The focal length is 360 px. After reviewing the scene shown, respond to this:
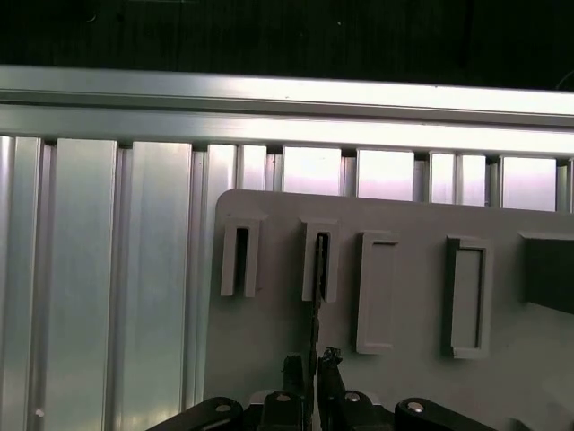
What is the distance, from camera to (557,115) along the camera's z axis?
19.2 cm

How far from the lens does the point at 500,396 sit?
183 millimetres

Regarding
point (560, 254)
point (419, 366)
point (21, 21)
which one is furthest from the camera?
point (21, 21)

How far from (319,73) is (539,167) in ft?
2.947

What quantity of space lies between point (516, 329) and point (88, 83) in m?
0.258

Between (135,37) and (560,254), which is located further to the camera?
(135,37)

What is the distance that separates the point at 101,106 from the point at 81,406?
157 millimetres

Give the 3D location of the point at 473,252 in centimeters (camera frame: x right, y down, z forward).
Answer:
(9.3, 1.6, 17.4)

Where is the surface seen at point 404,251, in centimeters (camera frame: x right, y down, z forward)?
(6.1, 1.6, 18.2)

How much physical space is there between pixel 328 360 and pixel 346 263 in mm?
48

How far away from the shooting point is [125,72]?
0.185 meters

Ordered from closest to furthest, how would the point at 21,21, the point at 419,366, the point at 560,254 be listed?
1. the point at 560,254
2. the point at 419,366
3. the point at 21,21

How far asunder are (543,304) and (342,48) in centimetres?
99.1

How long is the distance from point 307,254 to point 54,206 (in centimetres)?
13.5

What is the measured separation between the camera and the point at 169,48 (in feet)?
3.224

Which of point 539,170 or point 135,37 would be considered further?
point 135,37

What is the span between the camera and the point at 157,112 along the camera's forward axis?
0.186 metres

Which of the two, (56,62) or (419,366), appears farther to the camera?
(56,62)

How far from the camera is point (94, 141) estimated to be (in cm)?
18.4

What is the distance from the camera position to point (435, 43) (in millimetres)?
1018

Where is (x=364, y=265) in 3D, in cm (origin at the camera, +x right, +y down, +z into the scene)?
(3.8, 2.2, 17.2)

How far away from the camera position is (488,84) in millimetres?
1026

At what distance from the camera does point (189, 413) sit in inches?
3.90
